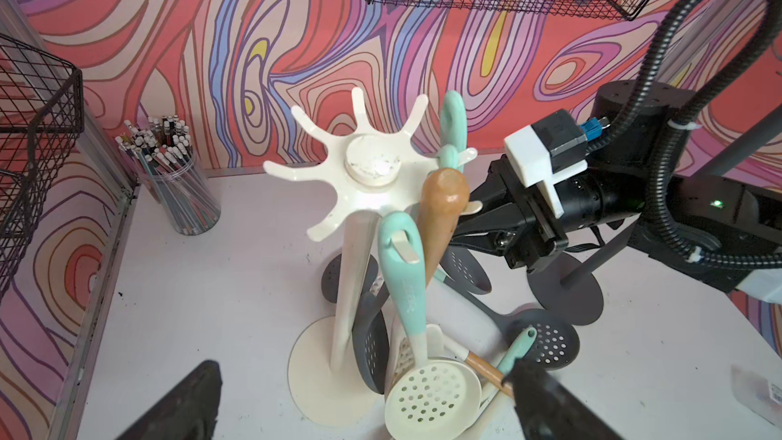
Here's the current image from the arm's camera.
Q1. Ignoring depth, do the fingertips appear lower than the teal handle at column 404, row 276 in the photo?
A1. yes

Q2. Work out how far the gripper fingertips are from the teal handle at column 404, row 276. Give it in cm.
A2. 4.9

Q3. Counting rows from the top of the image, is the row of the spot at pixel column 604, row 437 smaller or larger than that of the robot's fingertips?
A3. larger

